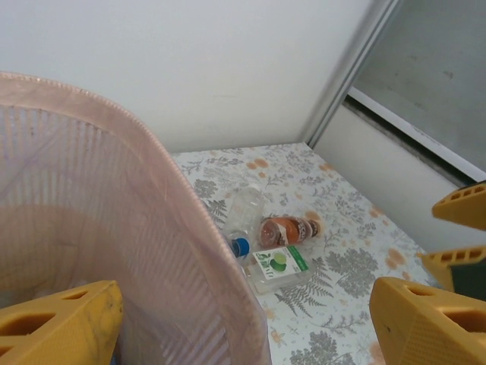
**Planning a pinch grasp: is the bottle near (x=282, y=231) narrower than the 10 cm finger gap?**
Yes.

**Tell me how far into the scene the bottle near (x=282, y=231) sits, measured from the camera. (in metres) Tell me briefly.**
The bottle near (x=282, y=231) has a depth from the camera of 0.535 m.

